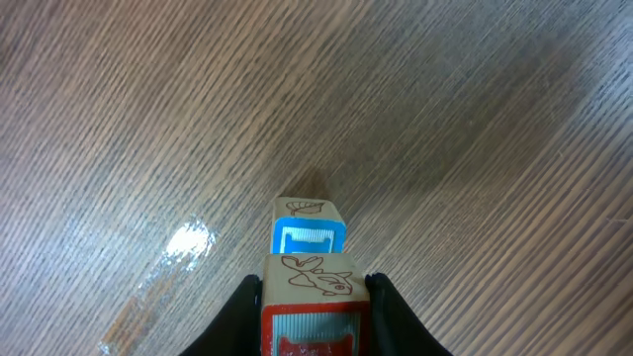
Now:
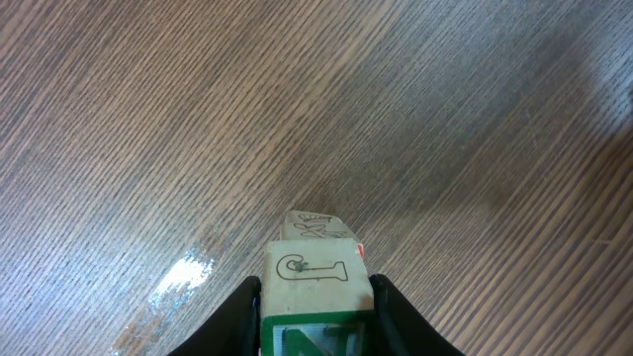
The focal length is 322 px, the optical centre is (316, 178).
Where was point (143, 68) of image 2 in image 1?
[100, 42]
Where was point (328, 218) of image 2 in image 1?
[320, 204]
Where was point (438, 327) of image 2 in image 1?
[438, 312]
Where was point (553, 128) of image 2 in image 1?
[574, 97]
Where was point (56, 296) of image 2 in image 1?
[36, 294]
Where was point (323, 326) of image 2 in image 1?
moved
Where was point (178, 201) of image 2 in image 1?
[155, 192]
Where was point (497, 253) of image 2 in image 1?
[504, 236]
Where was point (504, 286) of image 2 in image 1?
[510, 268]
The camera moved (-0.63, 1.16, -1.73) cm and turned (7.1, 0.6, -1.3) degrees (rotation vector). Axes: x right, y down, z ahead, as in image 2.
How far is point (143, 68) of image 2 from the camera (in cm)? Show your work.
In image 1: (100, 42)
Lens distortion: small
Corrected for the turn = (100, 42) rotated by (-7.1, -0.6, 1.3) degrees = (107, 82)
Shift in x = 107 - 143 = -36 px
Pixels from centre = 107 - 316 = -209 px
Depth = (focal length * move right - pixels from centre * move ahead) / shift = (322 * (-0.63) - (-209) * (-1.73)) / (-36) = (-202.86 - 361.57) / (-36) = -564.43 / (-36) = 15.7 cm
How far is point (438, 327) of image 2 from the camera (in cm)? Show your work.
In image 1: (438, 312)
Lens distortion: small
Corrected for the turn = (438, 312) rotated by (-7.1, -0.6, 1.3) degrees = (438, 364)
Shift in y = 364 - 327 = 37 px
Pixels from centre = 364 - 178 = 186 px
Depth = (focal length * move down - pixels from centre * move ahead) / shift = (322 * 1.16 - 186 * (-1.73)) / 37 = (373.52 - (-321.78)) / 37 = 695.3 / 37 = 18.8 cm
